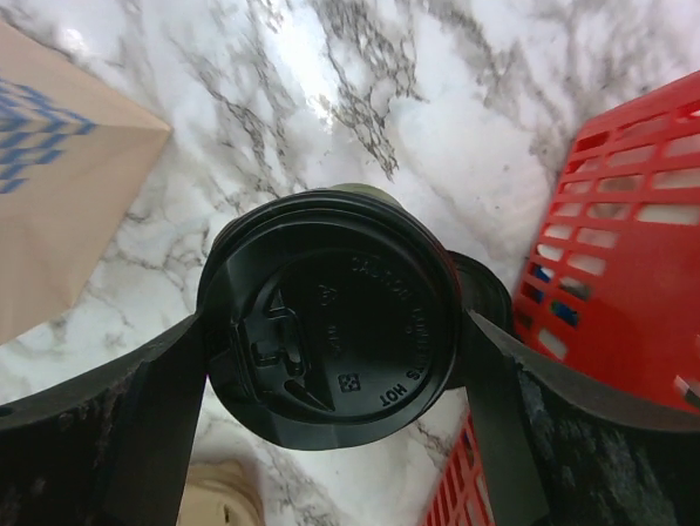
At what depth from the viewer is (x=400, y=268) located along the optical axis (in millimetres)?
134

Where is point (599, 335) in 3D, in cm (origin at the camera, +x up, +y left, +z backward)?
(-3.3, -11.5, -20.9)

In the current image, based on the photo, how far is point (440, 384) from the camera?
14.2 cm

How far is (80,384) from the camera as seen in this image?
0.090 metres

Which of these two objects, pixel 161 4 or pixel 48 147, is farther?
pixel 161 4

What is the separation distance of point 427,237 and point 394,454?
28.1 centimetres

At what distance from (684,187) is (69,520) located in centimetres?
22.7

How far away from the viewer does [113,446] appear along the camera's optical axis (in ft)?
0.281

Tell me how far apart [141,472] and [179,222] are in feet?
0.823

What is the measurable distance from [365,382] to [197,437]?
10.63 inches

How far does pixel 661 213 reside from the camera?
0.196m

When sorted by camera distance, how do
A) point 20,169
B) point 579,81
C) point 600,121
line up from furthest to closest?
1. point 579,81
2. point 600,121
3. point 20,169

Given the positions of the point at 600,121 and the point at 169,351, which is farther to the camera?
the point at 600,121

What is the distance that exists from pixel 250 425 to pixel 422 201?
21.9cm

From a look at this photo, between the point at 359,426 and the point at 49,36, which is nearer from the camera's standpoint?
the point at 359,426

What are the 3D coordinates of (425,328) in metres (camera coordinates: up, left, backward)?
(-0.019, -0.022, -0.137)

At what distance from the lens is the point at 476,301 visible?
308 mm

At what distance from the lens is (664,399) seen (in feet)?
0.514

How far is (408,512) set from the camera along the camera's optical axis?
380mm

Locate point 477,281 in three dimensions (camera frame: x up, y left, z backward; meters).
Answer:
(-0.012, -0.085, -0.305)

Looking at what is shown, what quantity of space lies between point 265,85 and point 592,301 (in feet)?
0.781

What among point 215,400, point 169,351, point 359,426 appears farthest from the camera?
point 215,400

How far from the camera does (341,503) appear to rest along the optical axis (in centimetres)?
37.7
